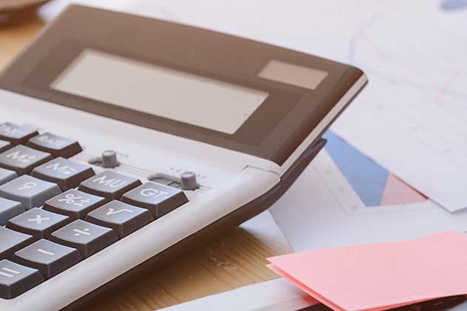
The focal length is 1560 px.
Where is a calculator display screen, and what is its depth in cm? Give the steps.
Pixel: (159, 90)
Edge pixels: (63, 69), (257, 108)
Span in pixels = sqrt((257 - 63)**2 + (108 - 69)**2) = 198 px
True span ~ 8.1 cm
Distance from the camera = focal length * true span / span in pixels = 1560 * 8.1 / 198 = 63.8 cm
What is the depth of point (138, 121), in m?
0.619
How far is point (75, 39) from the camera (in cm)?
67.8
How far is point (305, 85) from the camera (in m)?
0.618
